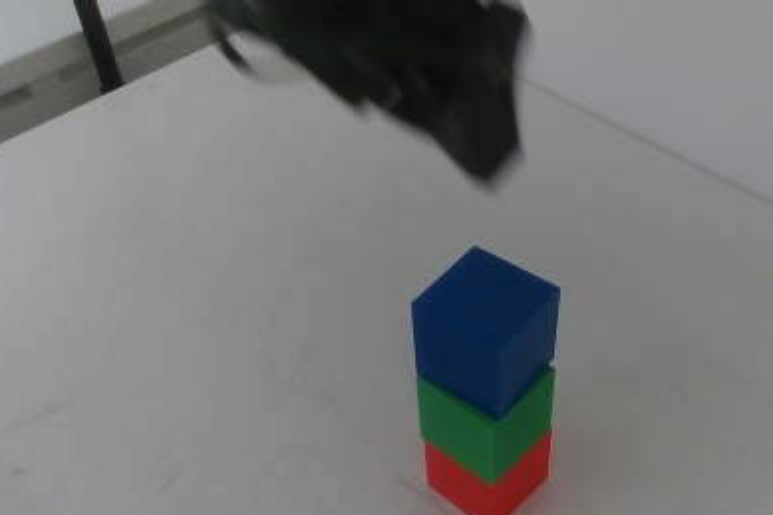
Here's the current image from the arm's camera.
The blue cube at column 485, row 311 has a width of 7 centimetres.
In the real scene, the green cube at column 481, row 440 and the blue cube at column 485, row 311 are separated by 7 centimetres, point to point.
The blue cube at column 485, row 311 is at a depth of 41 centimetres.
